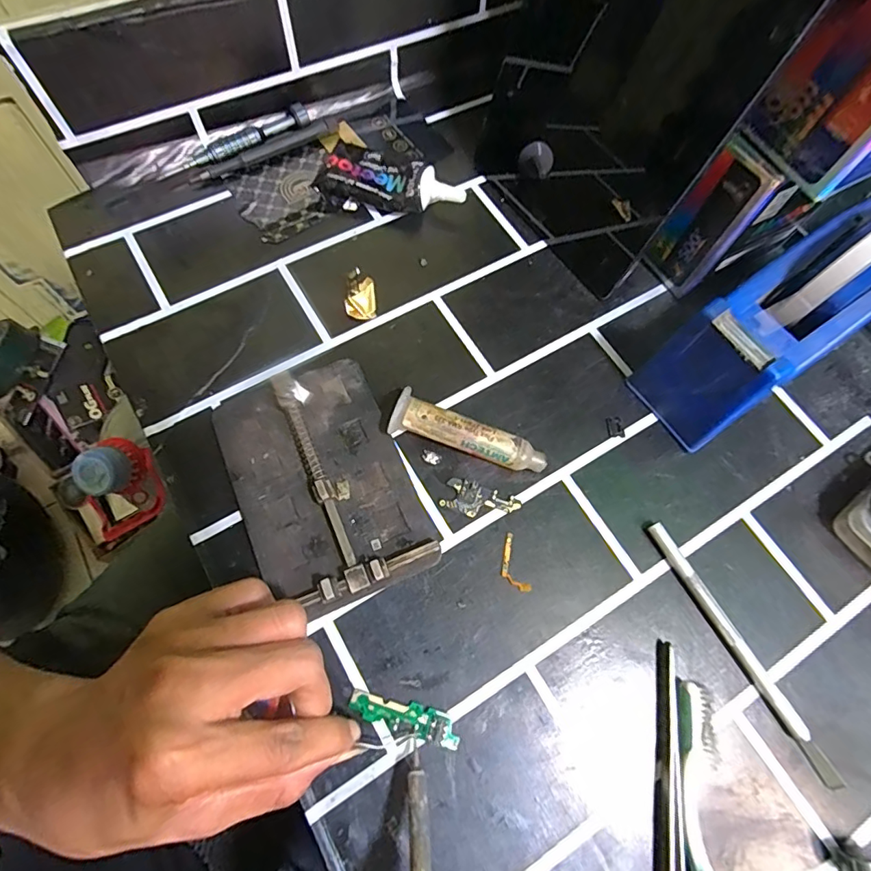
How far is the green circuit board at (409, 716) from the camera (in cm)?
23.9
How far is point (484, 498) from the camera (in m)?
0.276
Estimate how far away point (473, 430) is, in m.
0.269
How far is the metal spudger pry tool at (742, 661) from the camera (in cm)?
25.5
